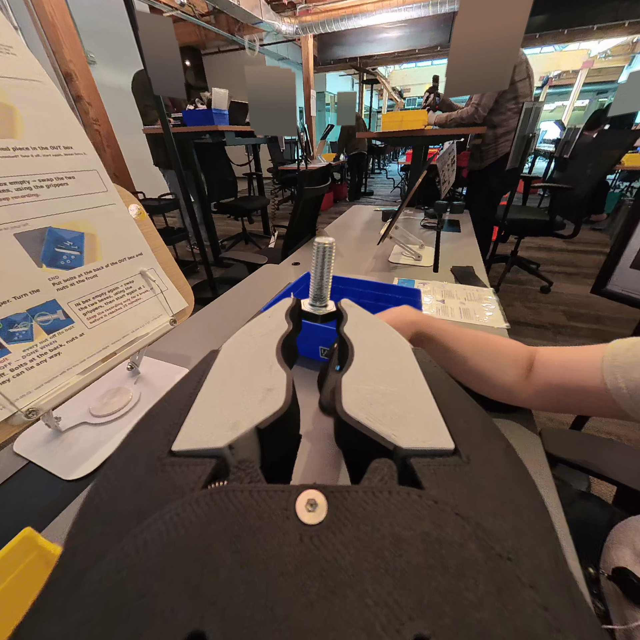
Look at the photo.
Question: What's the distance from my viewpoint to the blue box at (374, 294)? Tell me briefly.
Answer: It's about 638 mm away.

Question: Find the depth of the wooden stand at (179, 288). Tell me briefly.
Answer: Maybe 471 mm.

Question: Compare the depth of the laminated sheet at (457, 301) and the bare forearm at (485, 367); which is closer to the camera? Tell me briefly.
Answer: The bare forearm sits closer.

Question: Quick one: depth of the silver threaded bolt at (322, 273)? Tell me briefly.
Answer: Approximately 118 mm.

